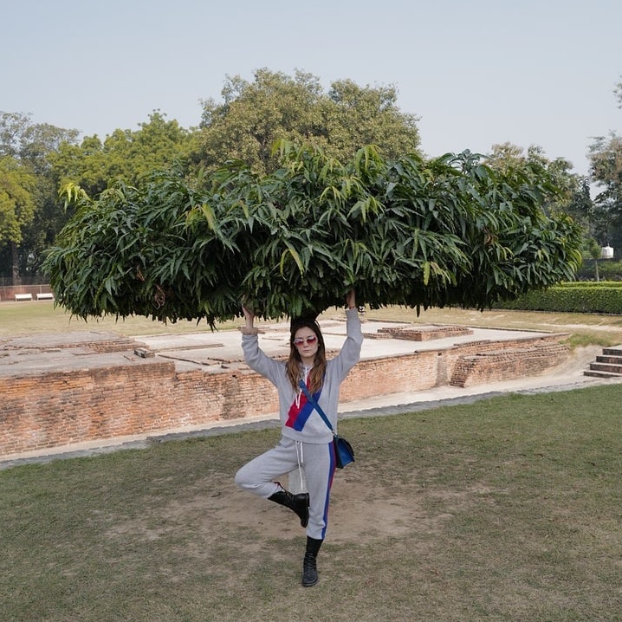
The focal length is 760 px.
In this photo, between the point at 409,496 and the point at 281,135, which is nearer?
the point at 409,496

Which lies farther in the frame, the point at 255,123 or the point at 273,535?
the point at 255,123

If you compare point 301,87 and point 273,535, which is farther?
point 301,87

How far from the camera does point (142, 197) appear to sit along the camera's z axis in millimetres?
4869

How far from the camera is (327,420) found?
4361 millimetres

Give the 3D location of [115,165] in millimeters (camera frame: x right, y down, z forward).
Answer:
(-12253, -9157, 47747)

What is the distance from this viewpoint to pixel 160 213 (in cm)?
451

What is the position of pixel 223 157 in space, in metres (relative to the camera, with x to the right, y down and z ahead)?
(-3.80, -6.65, 32.91)

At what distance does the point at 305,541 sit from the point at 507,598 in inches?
56.8

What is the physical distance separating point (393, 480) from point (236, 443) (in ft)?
7.40

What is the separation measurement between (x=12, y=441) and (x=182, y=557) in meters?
5.78

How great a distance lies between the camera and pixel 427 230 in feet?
14.6

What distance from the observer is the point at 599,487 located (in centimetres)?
598

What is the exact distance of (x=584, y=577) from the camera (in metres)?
4.19

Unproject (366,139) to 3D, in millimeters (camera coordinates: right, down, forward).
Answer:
(2429, -7555, 33659)

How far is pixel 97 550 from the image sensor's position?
483 cm

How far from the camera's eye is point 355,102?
3500 centimetres

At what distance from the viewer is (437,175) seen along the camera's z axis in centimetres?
474

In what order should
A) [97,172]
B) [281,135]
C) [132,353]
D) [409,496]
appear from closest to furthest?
[409,496] < [132,353] < [281,135] < [97,172]

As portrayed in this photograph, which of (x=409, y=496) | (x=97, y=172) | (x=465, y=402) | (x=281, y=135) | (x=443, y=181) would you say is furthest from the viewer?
(x=97, y=172)

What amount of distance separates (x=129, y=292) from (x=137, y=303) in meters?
0.15

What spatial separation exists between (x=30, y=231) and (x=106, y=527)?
53279mm

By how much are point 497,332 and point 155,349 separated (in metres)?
10.0
